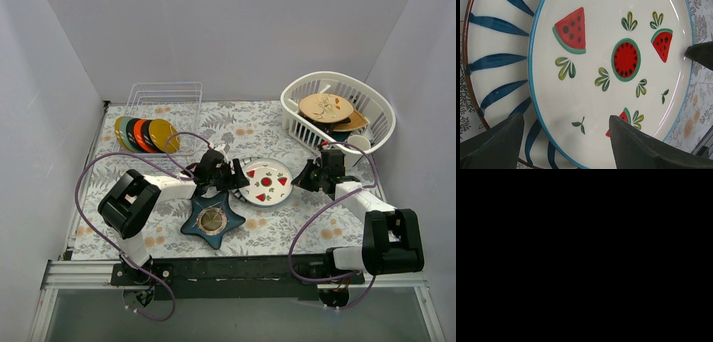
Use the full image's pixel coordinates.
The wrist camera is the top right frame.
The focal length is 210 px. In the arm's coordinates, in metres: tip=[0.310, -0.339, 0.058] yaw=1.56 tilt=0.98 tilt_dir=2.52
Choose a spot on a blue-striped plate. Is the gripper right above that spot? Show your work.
Blue-striped plate: at (499, 61)
Going straight down, the gripper lands at: (553, 116)
Error right in the image ≈ -0.041 m
Error up in the image ≈ 0.042 m
Image right, in the arm's axes = (cos(yaw), sin(yaw)) = (cos(1.56), sin(1.56)) = (0.011, 1.000)
Image up, in the arm's axes = (-sin(yaw), cos(yaw)) = (-1.000, 0.011)
Move = error right × image right + error up × image up = -0.041 × (0.011, 1.000) + 0.042 × (-1.000, 0.011) = (-0.042, -0.041) m
New position = tip + move = (0.310, -0.339) + (-0.042, -0.041) = (0.268, -0.380) m
Distance to move = √((-0.042)² + (-0.041)²) = 0.059 m
Lined up (within 0.02 m)? 0.059 ≥ 0.02, so no
